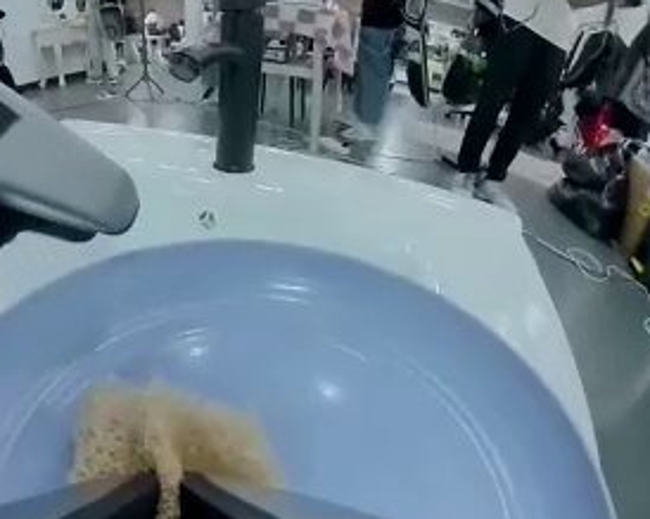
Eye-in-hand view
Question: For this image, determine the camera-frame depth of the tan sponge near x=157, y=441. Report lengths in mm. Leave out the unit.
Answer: 93

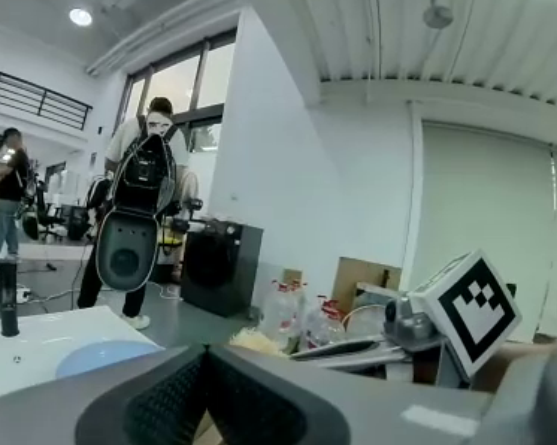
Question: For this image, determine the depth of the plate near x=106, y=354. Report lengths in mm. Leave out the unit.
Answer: 306

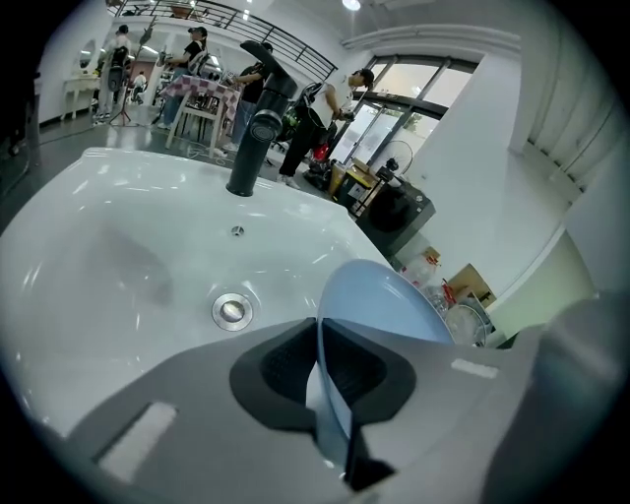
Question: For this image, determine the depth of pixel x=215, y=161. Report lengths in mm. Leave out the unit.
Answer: 1229

